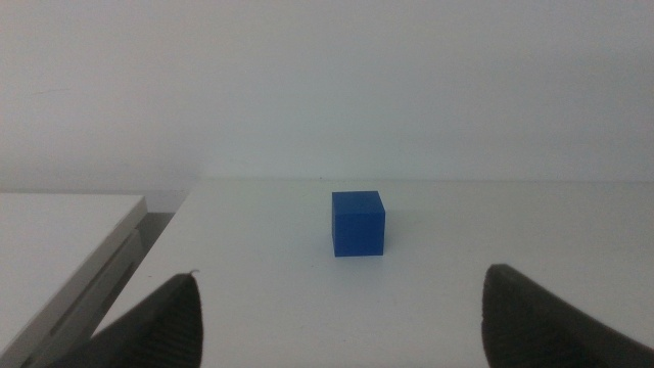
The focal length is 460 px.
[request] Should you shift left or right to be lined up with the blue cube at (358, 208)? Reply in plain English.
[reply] The blue cube at (358, 208) is positioned to the gripper's right.
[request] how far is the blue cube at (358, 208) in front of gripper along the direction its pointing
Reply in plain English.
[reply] The axial distance from the jaws to the blue cube at (358, 208) is 31.1 centimeters.
